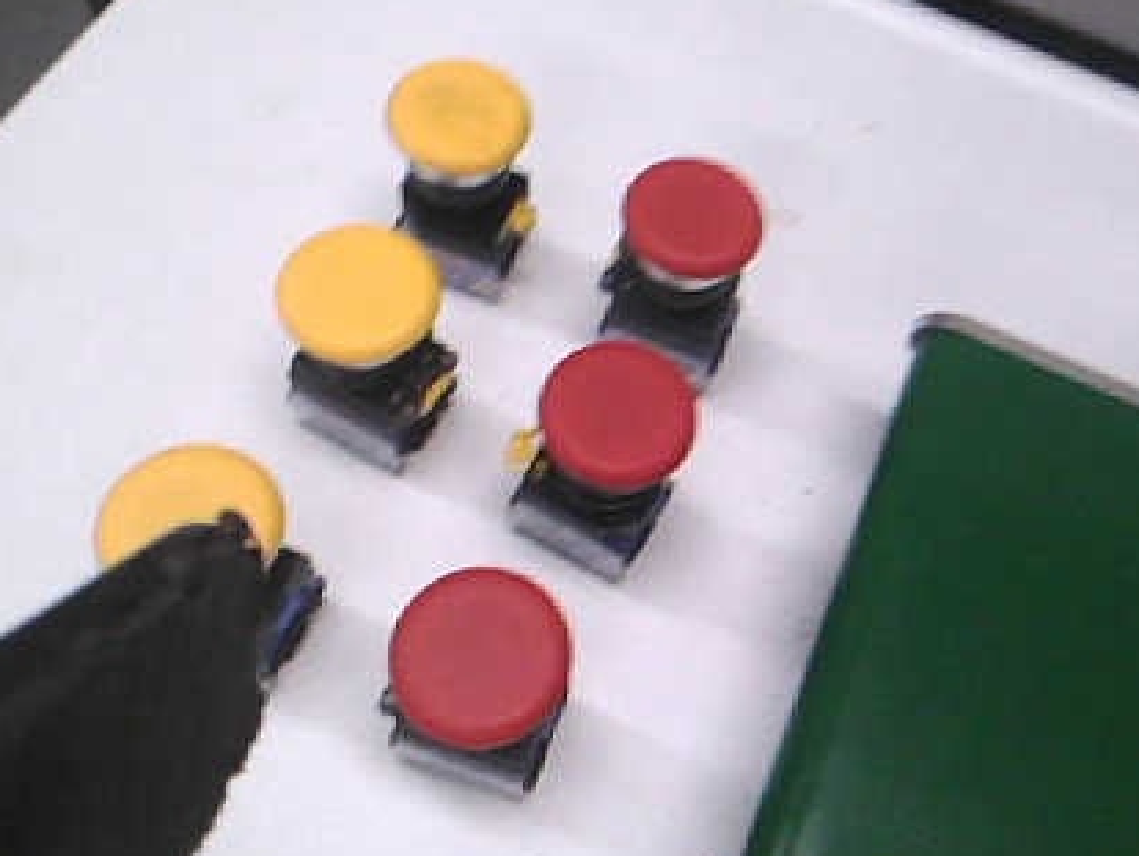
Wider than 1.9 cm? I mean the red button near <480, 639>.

Yes

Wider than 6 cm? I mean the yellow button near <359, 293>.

No

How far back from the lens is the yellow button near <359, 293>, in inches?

About 12.7 in from the camera.

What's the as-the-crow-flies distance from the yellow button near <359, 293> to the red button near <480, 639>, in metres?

Looks like 0.090 m.

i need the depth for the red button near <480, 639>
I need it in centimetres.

Roughly 28.6 cm.

